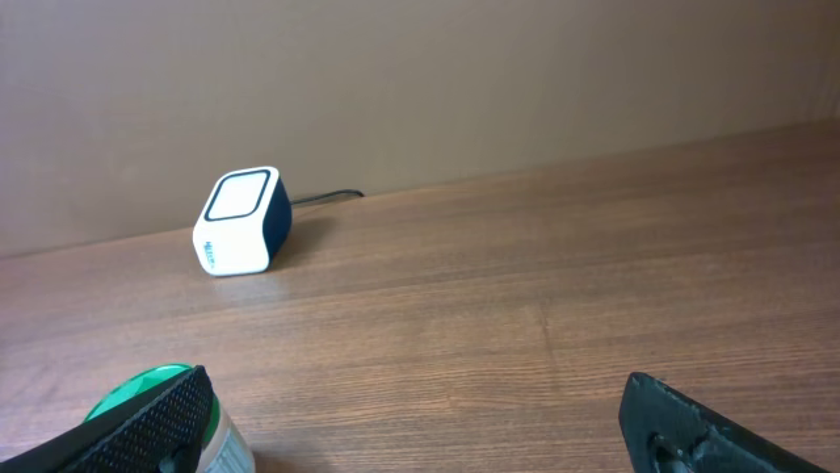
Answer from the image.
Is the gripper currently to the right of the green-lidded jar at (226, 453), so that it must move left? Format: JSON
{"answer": true}
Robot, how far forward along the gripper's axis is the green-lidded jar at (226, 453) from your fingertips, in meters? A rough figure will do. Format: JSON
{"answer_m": 0.08}
